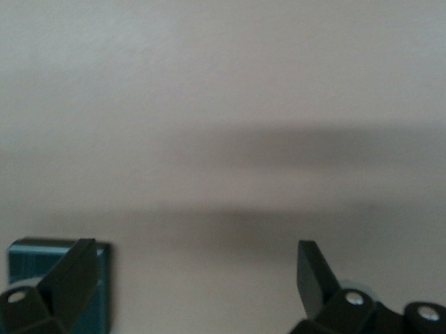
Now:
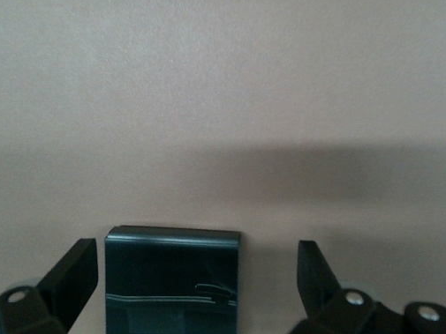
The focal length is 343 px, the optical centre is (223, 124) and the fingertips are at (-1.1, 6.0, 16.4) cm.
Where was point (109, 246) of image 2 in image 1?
[15, 255]
